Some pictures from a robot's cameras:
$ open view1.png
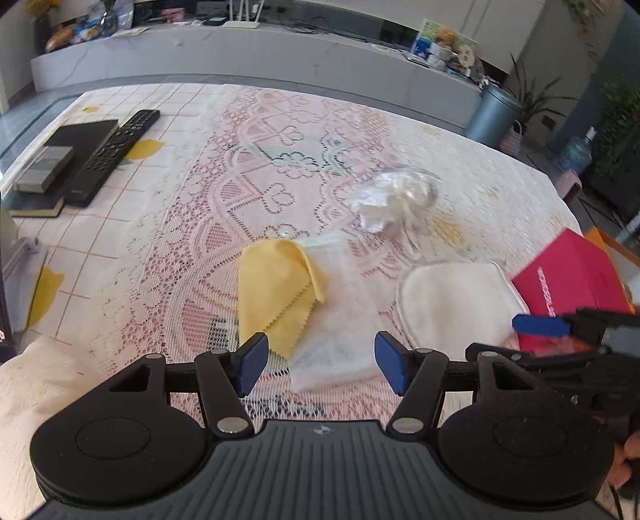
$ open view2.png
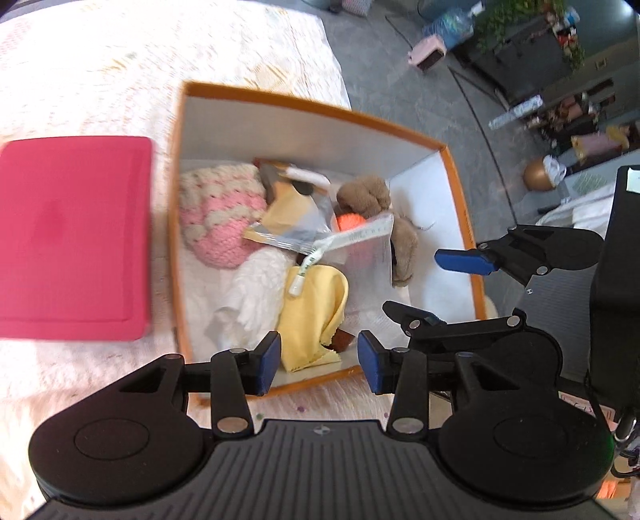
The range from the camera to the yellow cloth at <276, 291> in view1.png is 0.244 m.
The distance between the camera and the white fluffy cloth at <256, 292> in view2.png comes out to 0.233 m.
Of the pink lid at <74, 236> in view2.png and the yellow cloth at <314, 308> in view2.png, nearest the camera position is the pink lid.
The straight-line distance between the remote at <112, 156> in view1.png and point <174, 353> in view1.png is 0.281 m.
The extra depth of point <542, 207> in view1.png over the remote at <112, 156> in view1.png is 0.202 m.
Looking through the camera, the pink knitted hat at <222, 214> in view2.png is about 0.254 m away.
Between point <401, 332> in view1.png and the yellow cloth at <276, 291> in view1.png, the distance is 0.121 m.
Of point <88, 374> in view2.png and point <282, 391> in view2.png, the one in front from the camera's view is point <88, 374> in view2.png.
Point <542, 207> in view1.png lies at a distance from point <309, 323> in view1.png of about 0.570 m.
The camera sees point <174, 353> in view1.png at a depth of 0.210 m.
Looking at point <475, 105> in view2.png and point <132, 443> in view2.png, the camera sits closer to point <132, 443> in view2.png.
